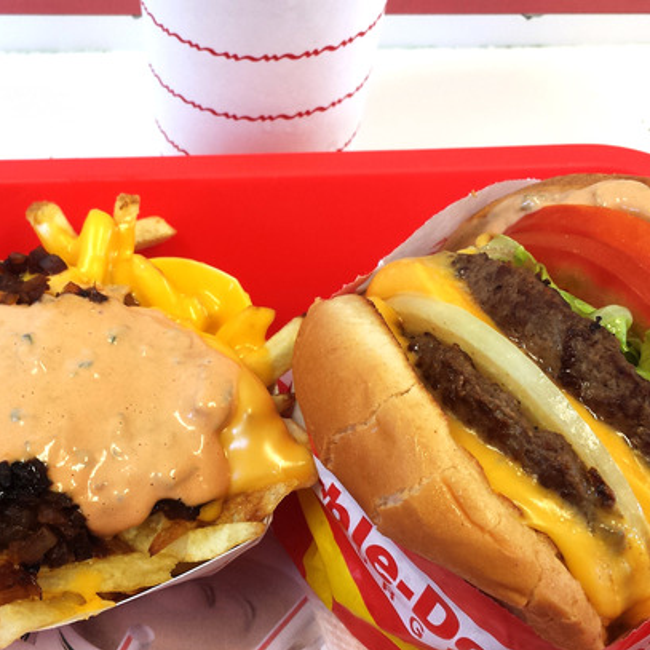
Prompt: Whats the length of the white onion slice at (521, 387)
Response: Around 8.1 centimetres

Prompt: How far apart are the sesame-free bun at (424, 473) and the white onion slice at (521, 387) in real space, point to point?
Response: Around 3.2 centimetres

